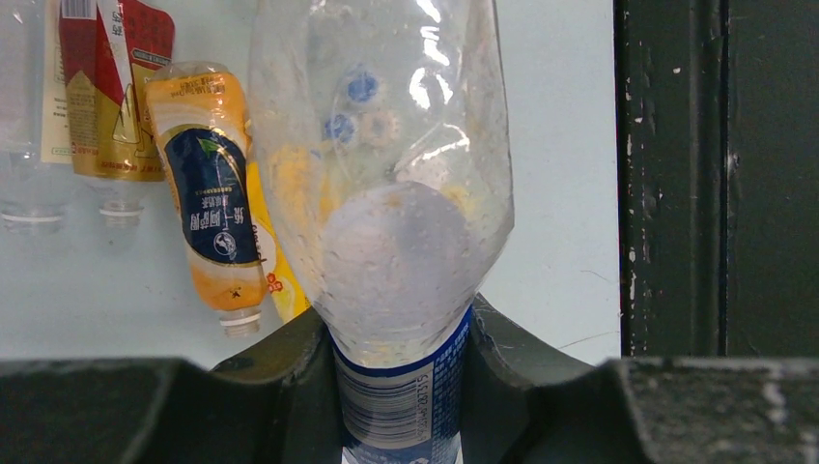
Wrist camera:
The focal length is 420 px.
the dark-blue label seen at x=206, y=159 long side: 103 millimetres
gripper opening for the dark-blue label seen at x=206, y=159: 48 millimetres
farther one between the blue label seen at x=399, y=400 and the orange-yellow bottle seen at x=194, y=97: the orange-yellow bottle
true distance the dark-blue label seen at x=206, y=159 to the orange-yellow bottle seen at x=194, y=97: 46 millimetres
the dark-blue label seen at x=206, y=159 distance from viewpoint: 307 millimetres
